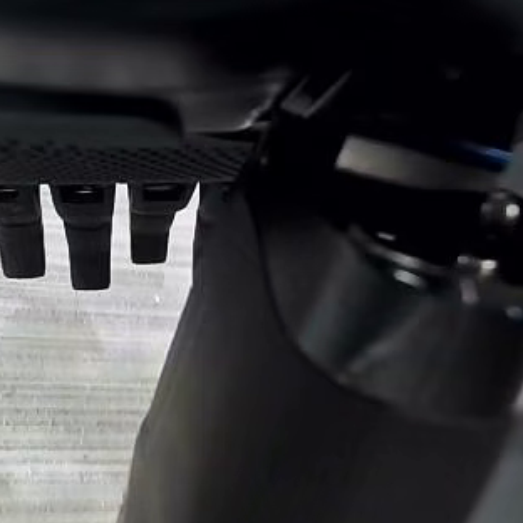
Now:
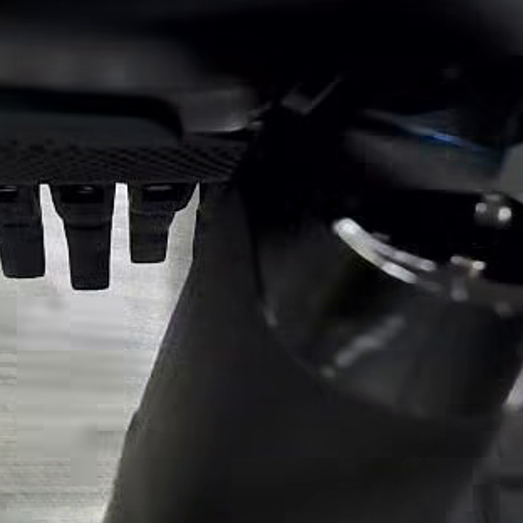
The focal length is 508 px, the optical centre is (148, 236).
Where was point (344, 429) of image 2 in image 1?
on the gripper
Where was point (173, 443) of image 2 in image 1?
on the gripper
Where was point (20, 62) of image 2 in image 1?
on the gripper
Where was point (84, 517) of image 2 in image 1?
out of view
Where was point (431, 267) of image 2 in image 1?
on the gripper
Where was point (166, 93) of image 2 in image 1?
on the gripper
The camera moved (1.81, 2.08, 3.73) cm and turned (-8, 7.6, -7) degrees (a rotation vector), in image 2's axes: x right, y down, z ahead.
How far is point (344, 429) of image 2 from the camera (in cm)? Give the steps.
In image 1: it moves with the camera, so can't triangulate
Depth: about 6.2 cm
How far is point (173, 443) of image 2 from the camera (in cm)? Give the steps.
In image 1: it moves with the camera, so can't triangulate
Depth: about 8.2 cm
